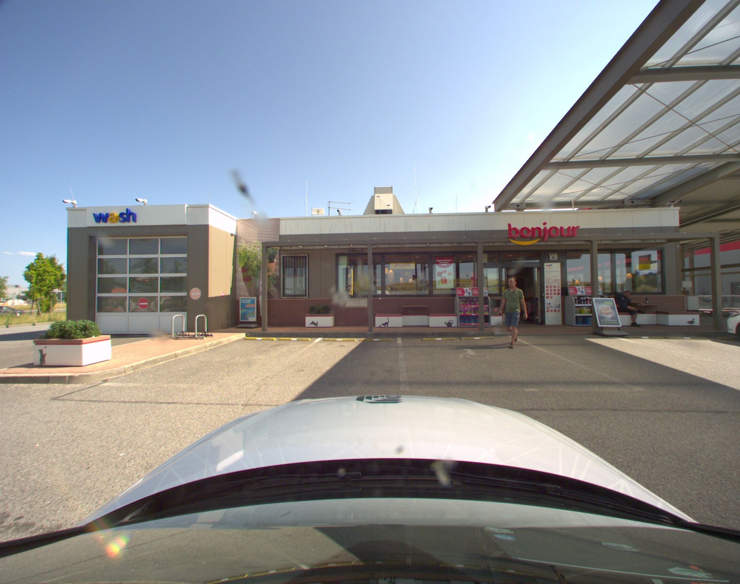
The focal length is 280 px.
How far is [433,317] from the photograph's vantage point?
1029 cm

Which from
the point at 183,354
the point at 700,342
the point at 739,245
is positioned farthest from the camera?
the point at 739,245

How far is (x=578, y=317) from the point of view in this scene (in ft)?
33.5

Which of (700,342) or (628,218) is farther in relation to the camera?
(628,218)

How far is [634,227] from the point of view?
1050cm

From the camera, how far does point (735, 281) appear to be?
79.1ft

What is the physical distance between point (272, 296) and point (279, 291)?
343 millimetres

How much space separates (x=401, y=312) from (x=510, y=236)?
4639mm

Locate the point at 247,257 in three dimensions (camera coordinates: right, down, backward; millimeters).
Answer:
(-5219, -1333, -11276)

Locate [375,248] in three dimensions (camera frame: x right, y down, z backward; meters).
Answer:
(0.01, -1.66, -11.01)

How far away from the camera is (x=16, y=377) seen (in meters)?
4.64

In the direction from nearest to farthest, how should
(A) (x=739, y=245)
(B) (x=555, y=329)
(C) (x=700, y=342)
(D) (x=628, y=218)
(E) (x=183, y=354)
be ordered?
(E) (x=183, y=354)
(C) (x=700, y=342)
(B) (x=555, y=329)
(D) (x=628, y=218)
(A) (x=739, y=245)

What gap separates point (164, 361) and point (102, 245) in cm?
865

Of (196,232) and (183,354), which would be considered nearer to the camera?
(183,354)

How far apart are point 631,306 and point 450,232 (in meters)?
7.13

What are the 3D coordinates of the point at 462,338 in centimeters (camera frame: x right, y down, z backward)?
(265, 143, -837)

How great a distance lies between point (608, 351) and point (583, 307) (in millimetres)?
4322

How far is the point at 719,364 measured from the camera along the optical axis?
5291 millimetres

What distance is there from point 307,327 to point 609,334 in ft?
32.2

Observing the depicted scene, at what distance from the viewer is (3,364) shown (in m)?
6.00

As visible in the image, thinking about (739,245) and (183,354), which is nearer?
(183,354)

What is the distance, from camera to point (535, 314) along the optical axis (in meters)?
10.8

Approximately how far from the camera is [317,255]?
11124 mm
